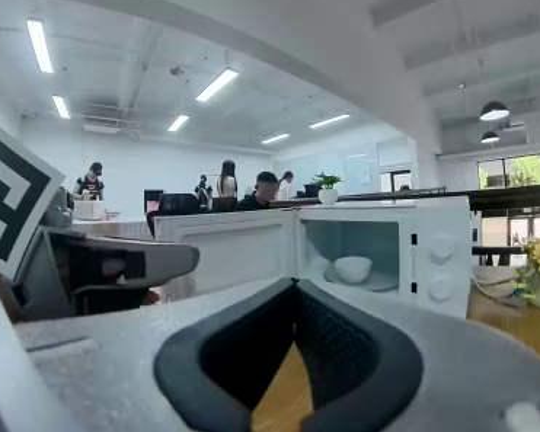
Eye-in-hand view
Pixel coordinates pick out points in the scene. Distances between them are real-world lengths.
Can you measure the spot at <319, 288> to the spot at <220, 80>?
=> Roughly 3.59 meters
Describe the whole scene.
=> A gripper with dark, curved fingers is in the foreground, facing a white microwave whose door is open, with a white bowl inside. Behind it is a bright, white-walled room with ceiling strip lights, where several people are sitting or standing. A potted plant is visible near the microwave, and hanging lamps and a window are on the right.
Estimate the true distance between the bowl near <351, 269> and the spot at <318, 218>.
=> Roughly 0.16 meters
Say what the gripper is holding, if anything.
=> Nothing
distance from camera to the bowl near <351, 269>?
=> Roughly 0.55 meters
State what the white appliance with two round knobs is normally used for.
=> Heating food
